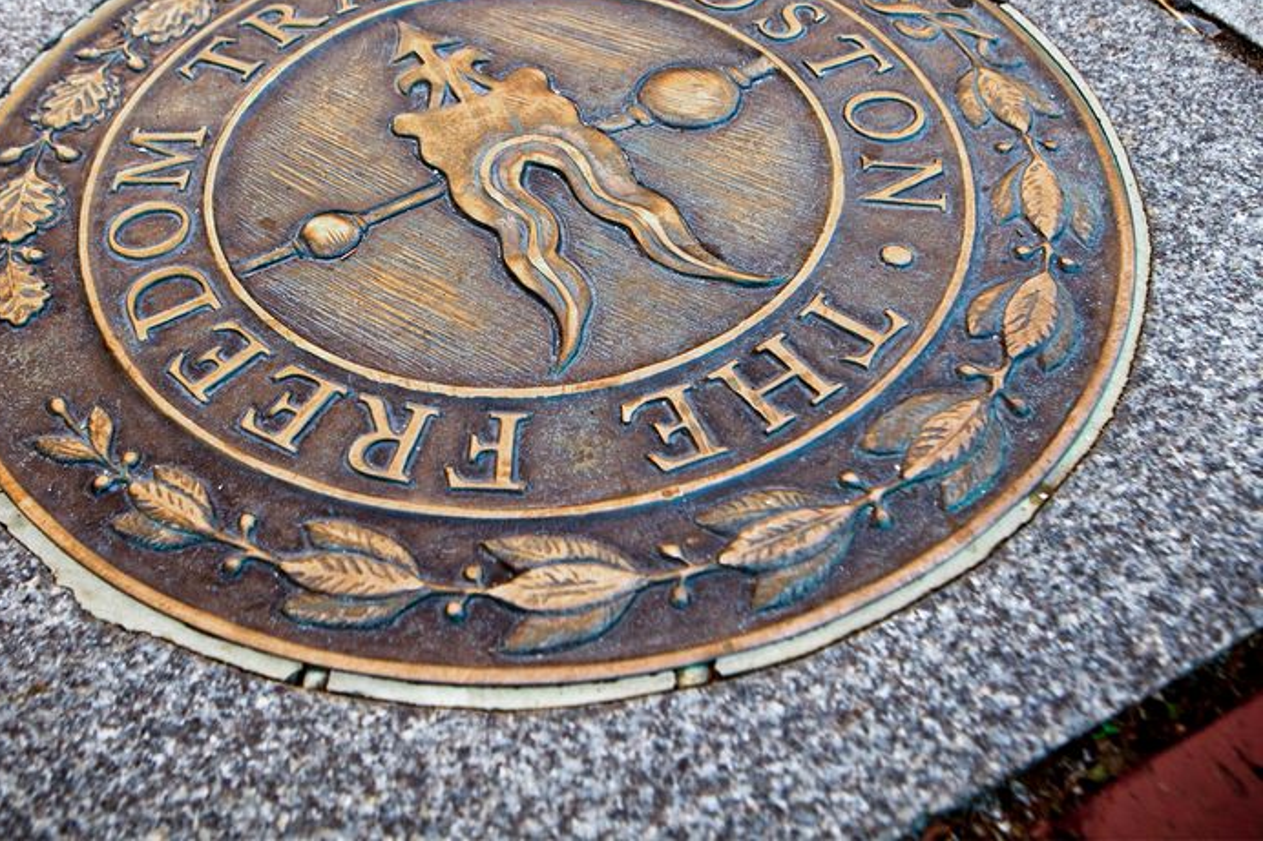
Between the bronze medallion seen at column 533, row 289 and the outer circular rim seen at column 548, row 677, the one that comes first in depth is the outer circular rim.
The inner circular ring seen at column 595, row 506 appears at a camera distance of 0.623 m.
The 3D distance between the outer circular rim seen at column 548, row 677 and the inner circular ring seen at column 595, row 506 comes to 0.067 m.
